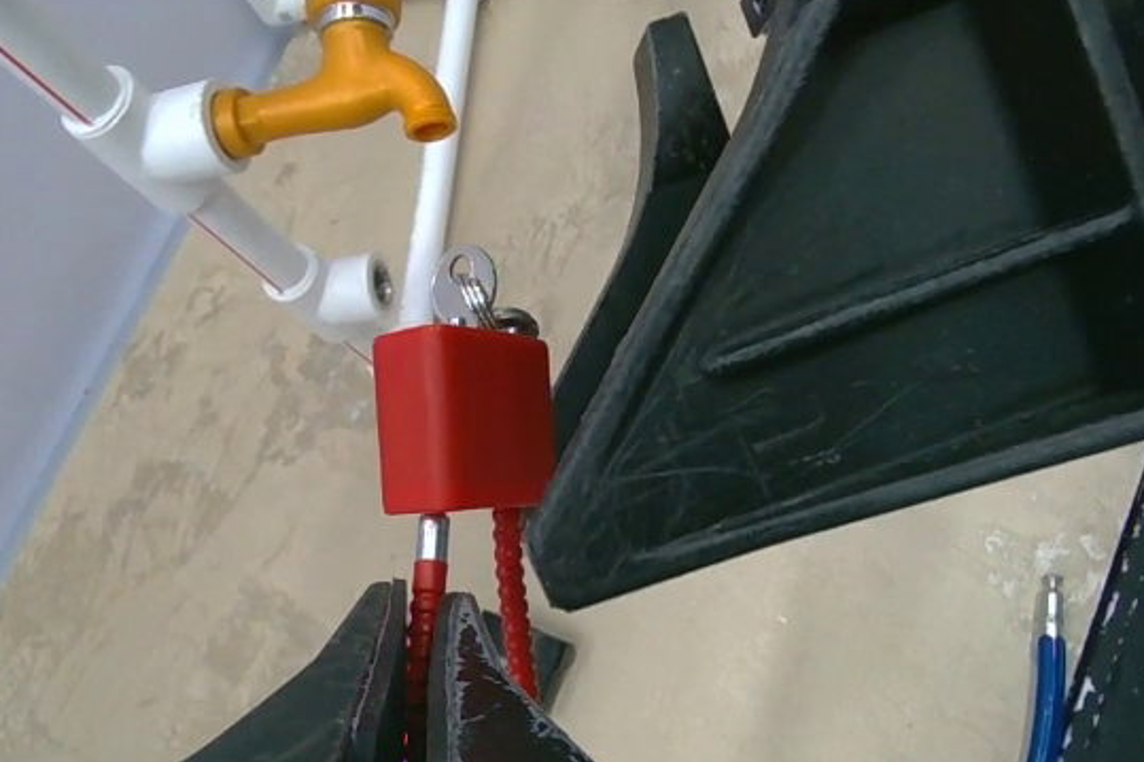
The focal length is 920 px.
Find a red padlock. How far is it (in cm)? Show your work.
Pixel: (468, 425)
Edge pixels: (460, 327), (471, 507)
Size in pixels = sqrt((471 - 460)**2 + (507 - 327)**2) = 180 px
True size ~ 2.9 cm
Distance from the camera = focal length * true size / size in pixels = 920 * 2.9 / 180 = 14.8 cm
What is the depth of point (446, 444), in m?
0.143
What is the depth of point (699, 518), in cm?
12.0
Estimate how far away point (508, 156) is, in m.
0.685
